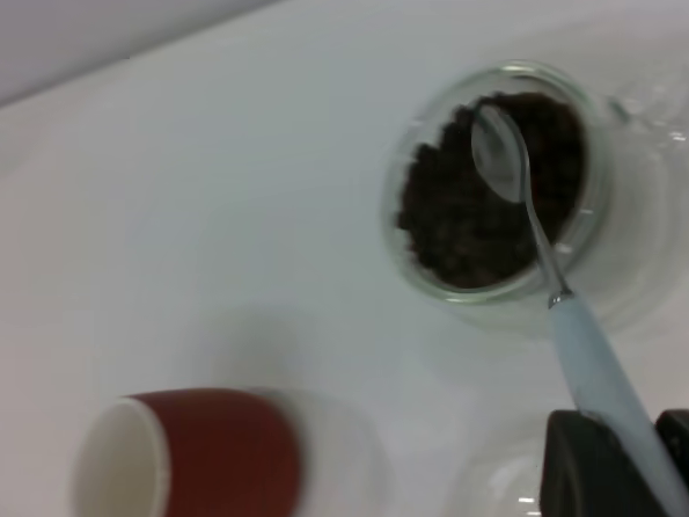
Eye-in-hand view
What's the z-distance of the surface at (x=592, y=79) from the camera, in millimetres?
Answer:
Roughly 315mm.
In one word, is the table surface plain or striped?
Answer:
Plain
What's the range from the camera to the surface at (x=557, y=78), in millimetres?
Answer:
Roughly 243mm.
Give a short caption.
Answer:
A gripper holds a spoon above a glass container of dark brown granules, with a red cup lying on the white surface.
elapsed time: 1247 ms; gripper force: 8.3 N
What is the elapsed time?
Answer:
1247 ms
Please determine how far apart the surface at (x=277, y=264) and the coffee beans at (x=468, y=205) are. [millimetres]
Answer:
Roughly 186mm.
Camera distance of the coffee beans at (x=468, y=205), in millimetres?
Answer:
Roughly 253mm.
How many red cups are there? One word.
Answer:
One
